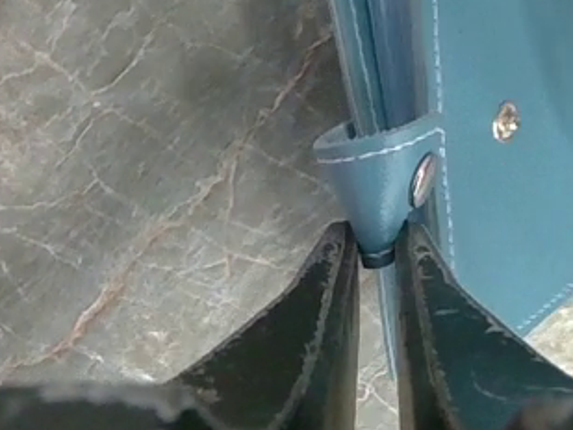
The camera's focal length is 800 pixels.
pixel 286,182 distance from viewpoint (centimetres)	19.8
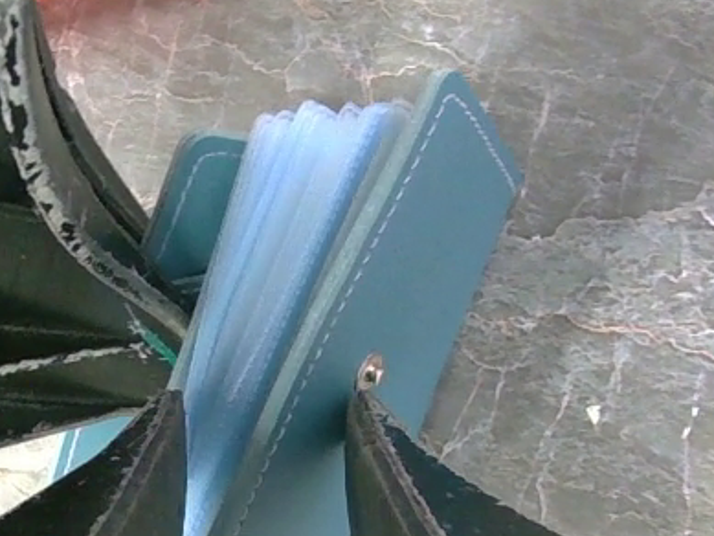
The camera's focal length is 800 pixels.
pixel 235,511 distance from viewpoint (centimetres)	12.9
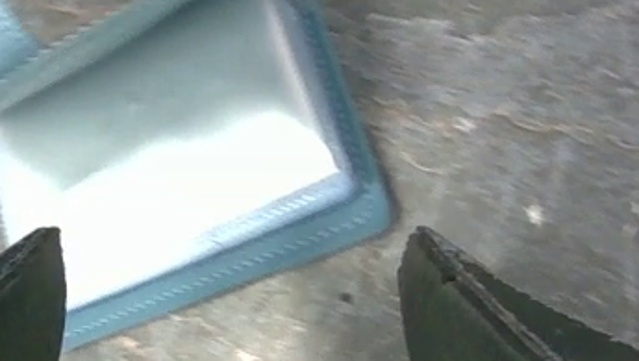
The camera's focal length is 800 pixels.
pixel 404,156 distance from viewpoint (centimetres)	19.2
